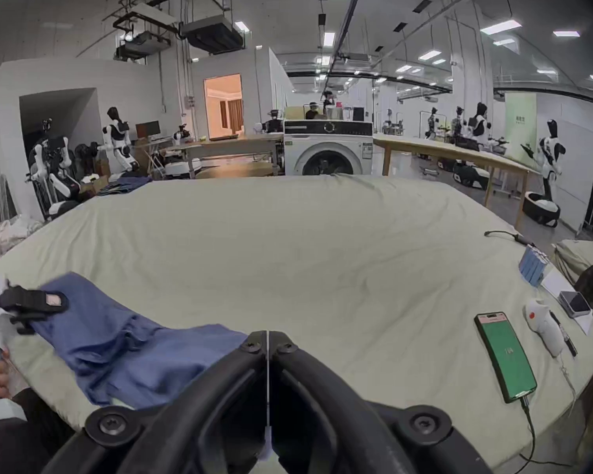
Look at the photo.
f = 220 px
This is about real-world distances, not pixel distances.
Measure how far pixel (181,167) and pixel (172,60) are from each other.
Around 3.74 m.
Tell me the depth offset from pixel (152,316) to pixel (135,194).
Around 0.59 m.
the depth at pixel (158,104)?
Around 4.59 m.
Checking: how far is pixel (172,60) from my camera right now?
Around 4.07 m.
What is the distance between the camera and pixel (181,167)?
Around 3.48 m.
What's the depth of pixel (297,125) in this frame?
Around 1.31 m.
